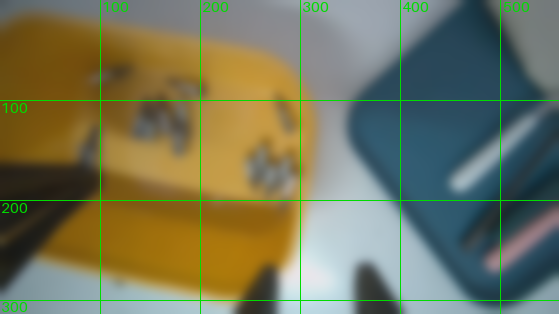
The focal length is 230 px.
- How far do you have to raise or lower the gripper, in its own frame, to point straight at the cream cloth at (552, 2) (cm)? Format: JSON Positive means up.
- {"up_cm": 9.9}
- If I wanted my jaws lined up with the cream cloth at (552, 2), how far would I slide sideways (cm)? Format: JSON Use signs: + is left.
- {"left_cm": -19.7}
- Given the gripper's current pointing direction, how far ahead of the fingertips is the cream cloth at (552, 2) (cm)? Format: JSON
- {"estimate_cm": 14.4}
